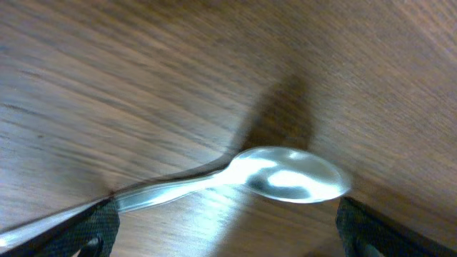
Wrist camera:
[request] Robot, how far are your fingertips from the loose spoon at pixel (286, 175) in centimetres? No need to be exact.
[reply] 3
